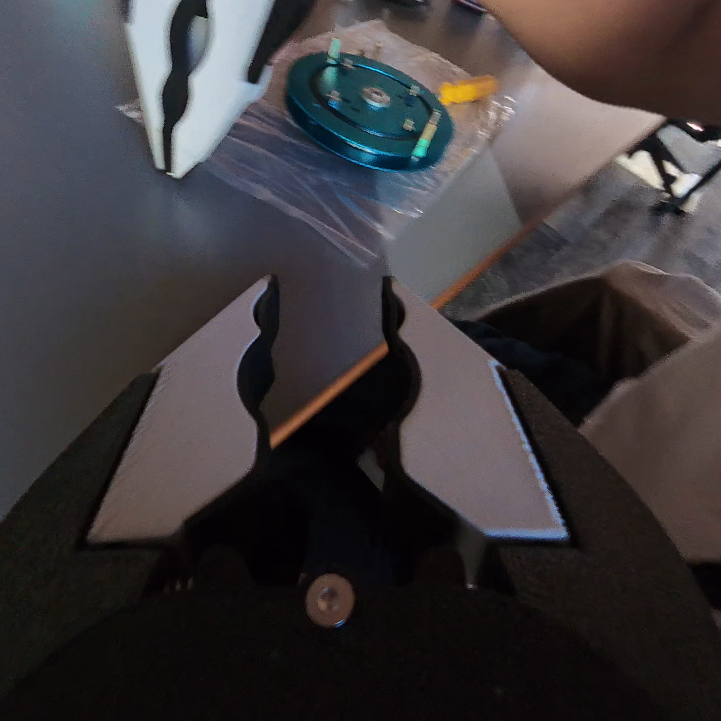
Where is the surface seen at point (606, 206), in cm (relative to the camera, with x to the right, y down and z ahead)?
(112.3, -72.7, 199.6)

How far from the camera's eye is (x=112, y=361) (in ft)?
0.54

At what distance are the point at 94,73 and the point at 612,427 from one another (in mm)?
388

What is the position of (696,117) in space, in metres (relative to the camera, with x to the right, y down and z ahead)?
(0.229, -0.169, 0.294)

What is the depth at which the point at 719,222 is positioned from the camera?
229.3cm

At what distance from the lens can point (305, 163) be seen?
0.854 ft

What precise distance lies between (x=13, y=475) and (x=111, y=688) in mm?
124

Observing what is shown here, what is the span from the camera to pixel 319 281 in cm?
21.7

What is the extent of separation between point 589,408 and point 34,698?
41.0 centimetres

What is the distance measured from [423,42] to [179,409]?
1.602 ft

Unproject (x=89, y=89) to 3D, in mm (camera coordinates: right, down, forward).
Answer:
(-162, -162, 232)

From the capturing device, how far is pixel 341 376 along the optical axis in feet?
0.64

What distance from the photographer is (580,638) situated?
0.175 feet

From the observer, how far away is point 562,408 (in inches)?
15.13

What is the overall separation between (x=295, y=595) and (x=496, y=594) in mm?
24

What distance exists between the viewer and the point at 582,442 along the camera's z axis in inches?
3.20

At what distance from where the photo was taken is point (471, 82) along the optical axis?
14.39 inches
